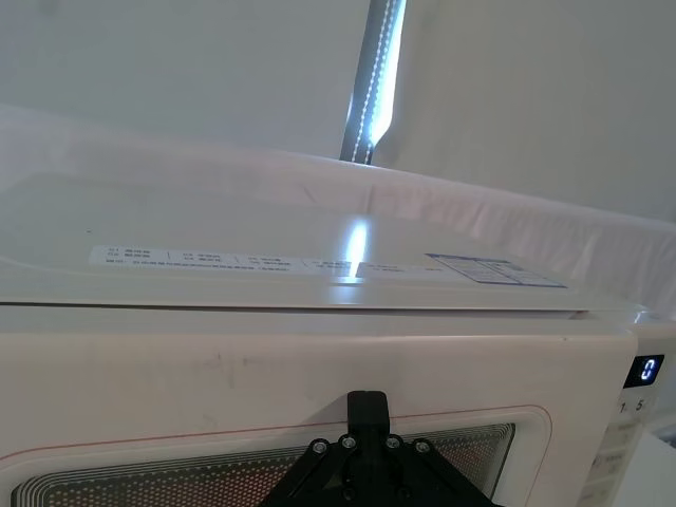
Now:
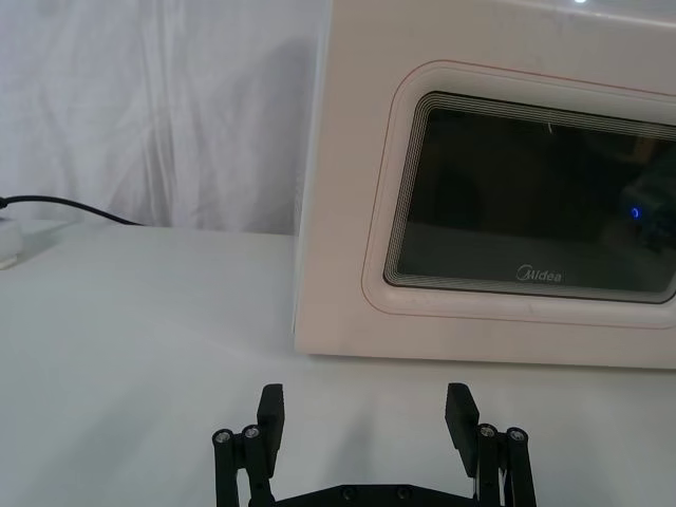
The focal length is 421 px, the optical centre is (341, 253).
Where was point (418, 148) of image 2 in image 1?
out of view
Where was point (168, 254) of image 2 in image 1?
out of view
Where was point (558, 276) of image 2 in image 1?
out of view
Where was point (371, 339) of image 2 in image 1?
out of view
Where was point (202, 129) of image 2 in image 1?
out of view
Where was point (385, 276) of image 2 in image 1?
out of view
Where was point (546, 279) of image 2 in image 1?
out of view
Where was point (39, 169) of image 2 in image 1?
out of view
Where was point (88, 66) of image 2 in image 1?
out of view
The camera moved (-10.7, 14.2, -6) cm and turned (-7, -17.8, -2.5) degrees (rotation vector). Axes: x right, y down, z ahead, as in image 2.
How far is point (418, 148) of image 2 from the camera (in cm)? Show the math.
Match in image 1: out of view, so can't triangulate
Depth by eye ≈ 24.3 cm
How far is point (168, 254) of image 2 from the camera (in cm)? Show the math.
Match in image 1: out of view, so can't triangulate
Depth by eye ≈ 45.0 cm
